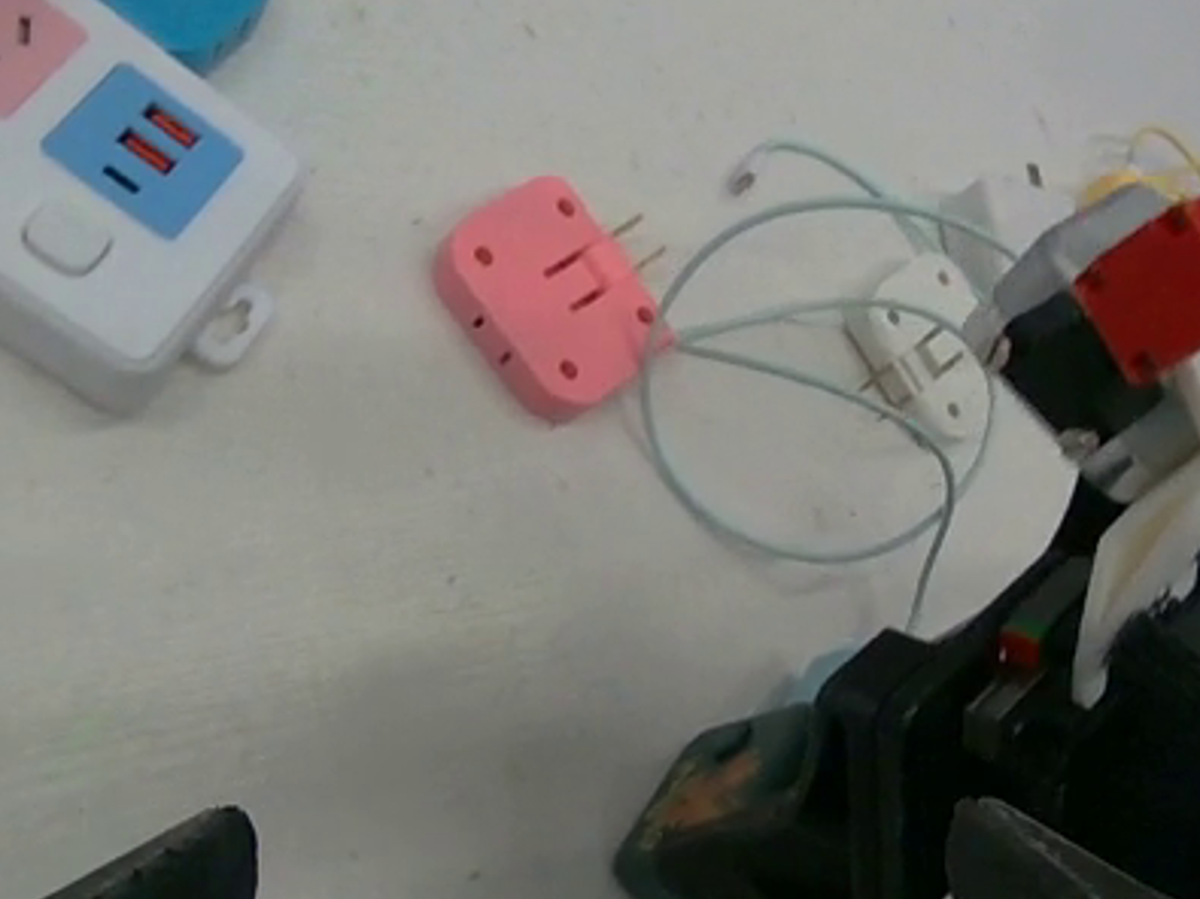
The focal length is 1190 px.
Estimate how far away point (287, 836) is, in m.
0.288
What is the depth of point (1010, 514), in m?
0.457
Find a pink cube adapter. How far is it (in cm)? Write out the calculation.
Pixel: (539, 280)
Edges: (492, 202), (627, 381)
Size in the image = √((627 − 492)² + (381 − 202)²) = 224 px
Actual size ≈ 6.4 cm
Depth = focal length × actual size ÷ size in the image = 1190 × 6.4 ÷ 224 = 34.0 cm
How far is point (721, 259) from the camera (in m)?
0.406
